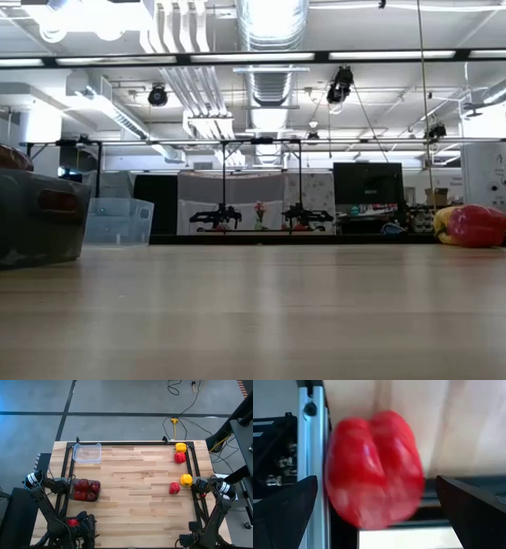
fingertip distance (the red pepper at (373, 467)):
1.5cm
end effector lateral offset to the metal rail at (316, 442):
Left by 5.1cm
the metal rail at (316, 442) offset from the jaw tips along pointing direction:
3.4cm
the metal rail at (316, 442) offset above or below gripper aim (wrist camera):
Up by 2.0cm
